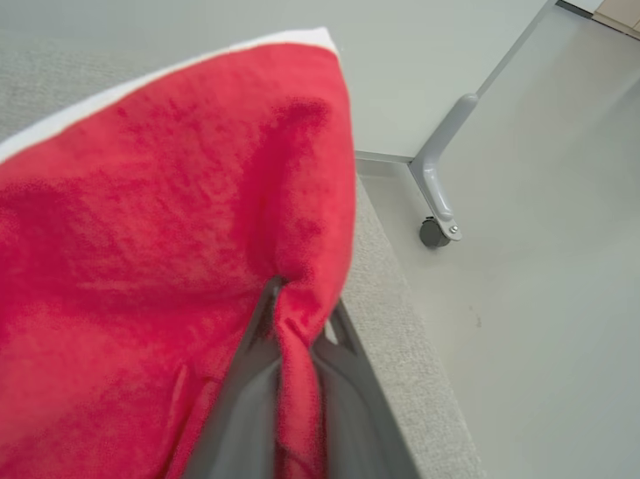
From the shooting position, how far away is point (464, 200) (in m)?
1.050

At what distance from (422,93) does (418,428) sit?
662 millimetres

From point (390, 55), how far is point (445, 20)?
9.0 cm

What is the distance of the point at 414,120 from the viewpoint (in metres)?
0.812

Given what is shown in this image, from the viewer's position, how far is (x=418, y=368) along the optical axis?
0.791 feet

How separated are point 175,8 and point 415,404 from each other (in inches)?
20.89

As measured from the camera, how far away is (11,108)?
8.48 inches

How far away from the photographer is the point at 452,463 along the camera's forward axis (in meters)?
0.213

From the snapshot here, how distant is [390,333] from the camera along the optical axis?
0.246 m

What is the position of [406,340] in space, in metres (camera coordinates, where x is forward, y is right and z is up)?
(0.251, 0.049, -0.058)

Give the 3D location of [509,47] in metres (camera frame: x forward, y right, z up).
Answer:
(0.729, 0.305, 0.311)

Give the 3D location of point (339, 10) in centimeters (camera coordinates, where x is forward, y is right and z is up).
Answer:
(59.5, 2.5, 31.1)

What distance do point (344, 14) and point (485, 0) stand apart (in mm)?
214

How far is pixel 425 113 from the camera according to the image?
80.5cm

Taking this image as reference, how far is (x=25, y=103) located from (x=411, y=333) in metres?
0.252

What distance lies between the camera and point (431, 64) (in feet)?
2.354

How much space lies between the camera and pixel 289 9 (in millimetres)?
573
